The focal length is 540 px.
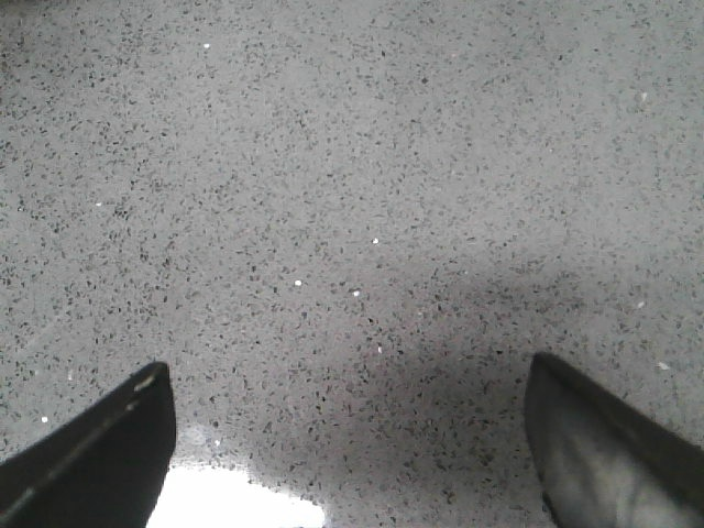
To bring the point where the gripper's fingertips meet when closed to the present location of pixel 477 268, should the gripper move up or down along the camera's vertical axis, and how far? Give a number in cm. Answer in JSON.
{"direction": "up", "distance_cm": 2.3}

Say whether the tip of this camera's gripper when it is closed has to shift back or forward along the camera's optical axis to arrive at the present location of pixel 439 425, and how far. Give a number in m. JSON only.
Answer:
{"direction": "forward", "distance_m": 0.125}

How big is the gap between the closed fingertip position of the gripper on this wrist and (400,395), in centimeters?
13.4

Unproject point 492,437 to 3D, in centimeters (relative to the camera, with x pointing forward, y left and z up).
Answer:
(24.0, -6.3, -8.2)

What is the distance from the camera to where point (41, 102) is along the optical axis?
0.941ft

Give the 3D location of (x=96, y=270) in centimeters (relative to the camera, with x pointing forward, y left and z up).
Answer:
(26.2, 12.1, -0.9)

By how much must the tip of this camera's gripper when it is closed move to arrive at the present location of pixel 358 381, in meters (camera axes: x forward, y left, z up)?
(0.130, -0.001, -0.027)

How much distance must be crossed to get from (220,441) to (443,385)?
102 mm

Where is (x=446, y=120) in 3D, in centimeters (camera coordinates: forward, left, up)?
(28.3, -5.1, 6.8)

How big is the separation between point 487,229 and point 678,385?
109 millimetres

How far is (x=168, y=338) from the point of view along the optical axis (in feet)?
0.829

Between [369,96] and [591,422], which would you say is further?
[369,96]

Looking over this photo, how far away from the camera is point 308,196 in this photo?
271 mm

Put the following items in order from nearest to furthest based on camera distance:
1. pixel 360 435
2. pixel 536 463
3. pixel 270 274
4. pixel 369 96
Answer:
pixel 536 463 < pixel 360 435 < pixel 270 274 < pixel 369 96

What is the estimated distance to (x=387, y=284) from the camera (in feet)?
0.849

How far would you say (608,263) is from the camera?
261 mm

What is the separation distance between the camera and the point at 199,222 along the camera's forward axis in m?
0.268

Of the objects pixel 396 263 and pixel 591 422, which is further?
pixel 396 263

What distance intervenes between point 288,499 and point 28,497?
18.4cm

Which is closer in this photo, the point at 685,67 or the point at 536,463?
the point at 536,463

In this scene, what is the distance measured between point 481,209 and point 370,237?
2.25 inches

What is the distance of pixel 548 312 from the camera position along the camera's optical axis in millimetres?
255

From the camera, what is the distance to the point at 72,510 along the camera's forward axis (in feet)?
0.233

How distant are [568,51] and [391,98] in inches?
3.92

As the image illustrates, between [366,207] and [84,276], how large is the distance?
14.0 centimetres

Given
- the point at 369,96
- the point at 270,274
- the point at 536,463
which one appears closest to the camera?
the point at 536,463

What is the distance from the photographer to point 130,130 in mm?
282
